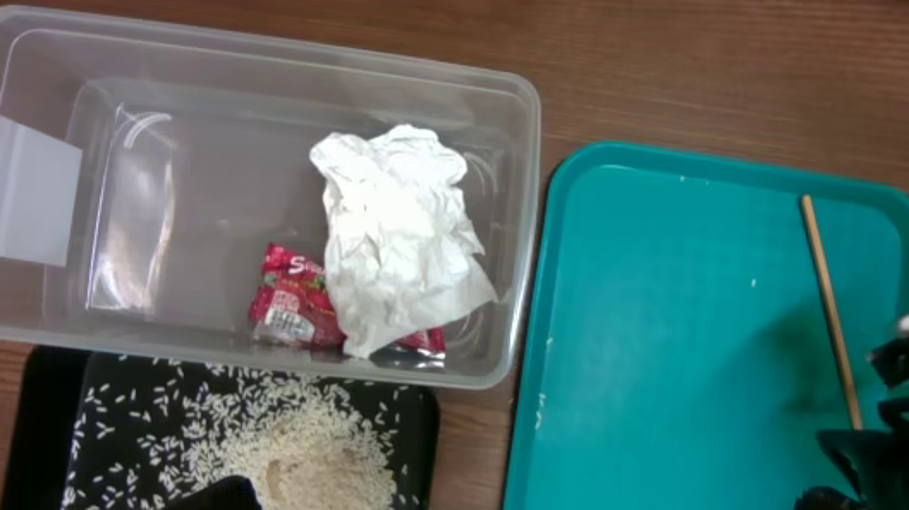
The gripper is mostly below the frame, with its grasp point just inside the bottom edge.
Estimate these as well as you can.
The red wrapper located at x=292, y=315 lies ahead of the gripper tips, along the gripper axis, by 265mm.
Counting only the direction the gripper points, the white tissue located at x=408, y=282 is ahead of the jaw tips by 275mm.
The horizontal offset in the image from the tool tip to the red wrapper located at x=292, y=315 is 160mm to the left.
The side of the gripper that the white tissue located at x=408, y=282 is on is the left.
